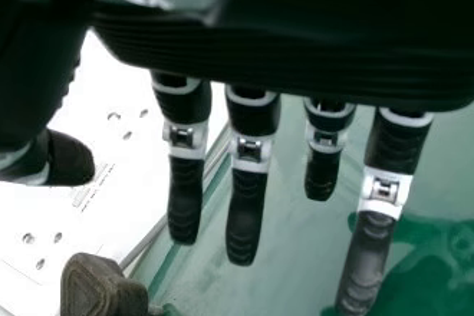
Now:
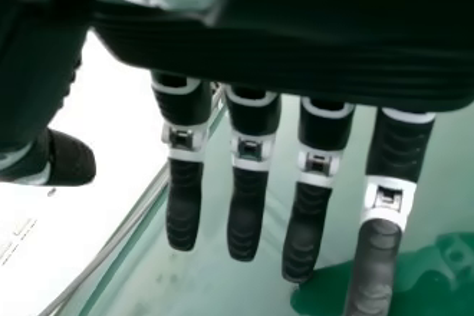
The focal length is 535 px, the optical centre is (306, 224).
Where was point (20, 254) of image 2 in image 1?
[98, 201]
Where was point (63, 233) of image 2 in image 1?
[141, 178]
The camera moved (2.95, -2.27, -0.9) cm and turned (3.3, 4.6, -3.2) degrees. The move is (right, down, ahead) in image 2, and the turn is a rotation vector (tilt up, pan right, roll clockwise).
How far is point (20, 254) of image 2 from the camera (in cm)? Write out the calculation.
Same point in image 1: (98, 201)
Lens distortion: too large to triangulate
Depth ≈ 30.9 cm
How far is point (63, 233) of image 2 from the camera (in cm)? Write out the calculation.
Same point in image 1: (141, 178)
Lens distortion: too large to triangulate
Depth ≈ 32.9 cm
